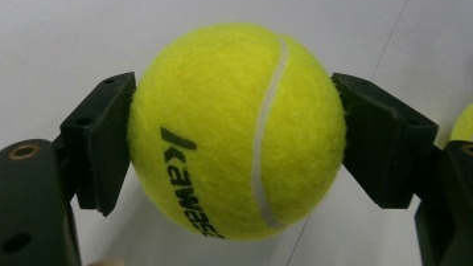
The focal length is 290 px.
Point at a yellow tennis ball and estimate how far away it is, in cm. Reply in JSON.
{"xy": [238, 127], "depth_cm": 6.8}
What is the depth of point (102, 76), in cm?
15.1
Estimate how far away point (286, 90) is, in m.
0.071
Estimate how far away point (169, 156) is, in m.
0.076
